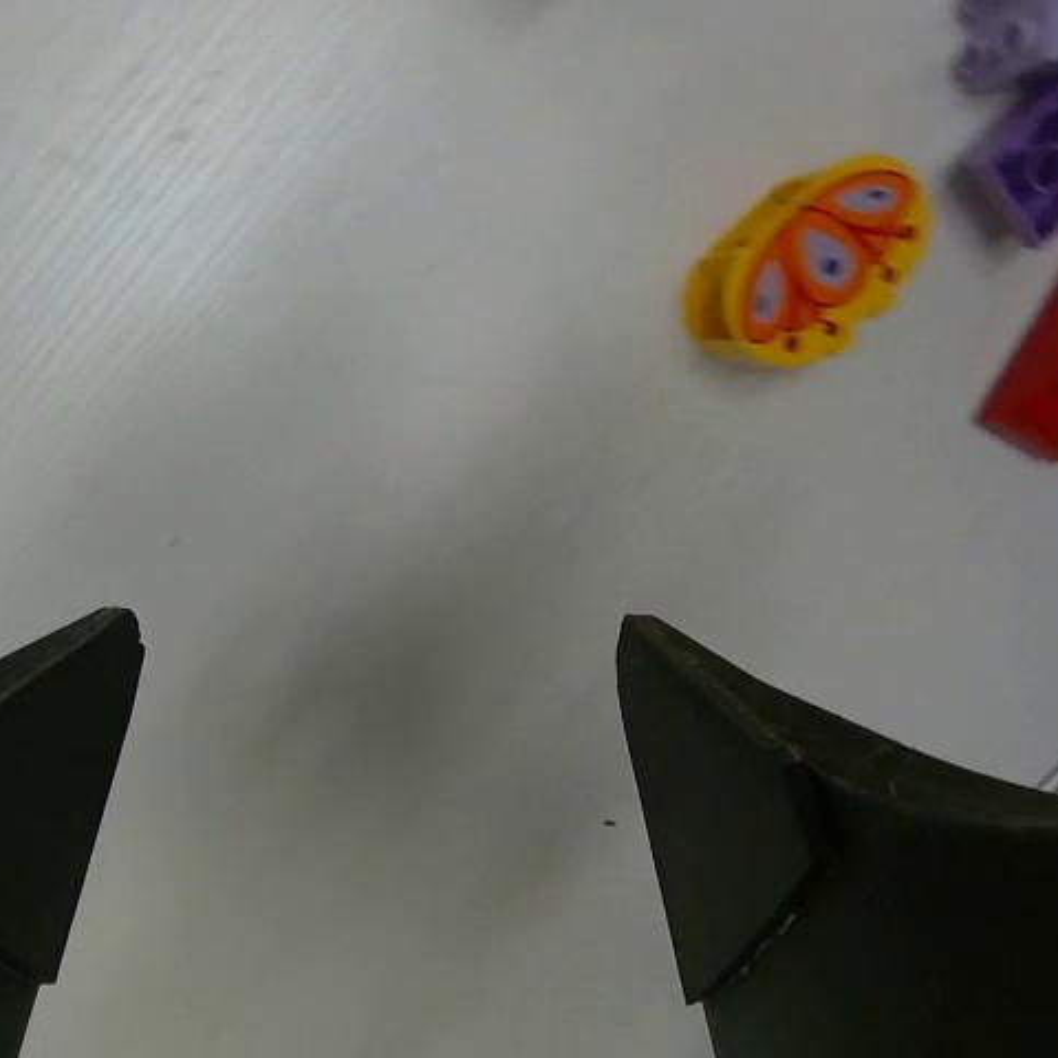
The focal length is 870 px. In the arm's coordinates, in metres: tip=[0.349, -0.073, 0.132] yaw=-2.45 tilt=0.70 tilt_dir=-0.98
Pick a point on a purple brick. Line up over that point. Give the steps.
Purple brick: pixel (1054, 153)
Where the gripper would land: (355, 518)
Offset right in the picture: about 0.199 m
Offset up in the picture: about 0.107 m
Picture right, in the arm's axes = (cos(yaw), sin(yaw)) = (cos(-2.45), sin(-2.45)) = (-0.770, -0.638)
Picture up, in the arm's axes = (-sin(yaw), cos(yaw)) = (0.638, -0.770)
Move = offset right * picture right + offset up * picture up = 0.199 * (-0.770, -0.638) + 0.107 * (0.638, -0.770) = (-0.085, -0.209) m
Goal = tip + move = (0.349, -0.073) + (-0.085, -0.209) = (0.264, -0.282) m
Distance to move = sqrt((-0.085)^2 + (-0.209)^2) = 0.226 m
Lined up already (within 0.02 m)? 0.226 >= 0.02, so no
